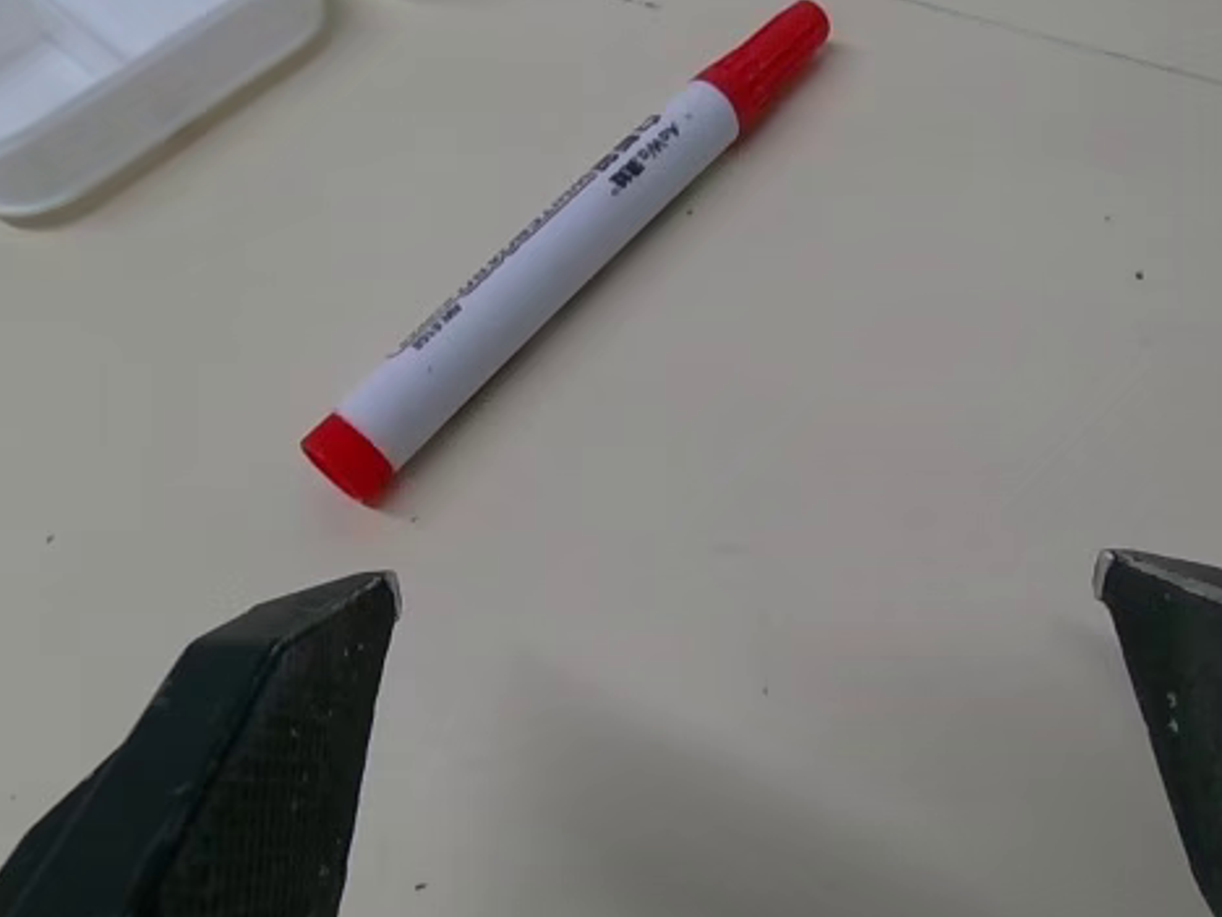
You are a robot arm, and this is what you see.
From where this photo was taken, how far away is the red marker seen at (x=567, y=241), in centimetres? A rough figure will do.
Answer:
17 centimetres
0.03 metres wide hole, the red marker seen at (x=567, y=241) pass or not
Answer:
yep
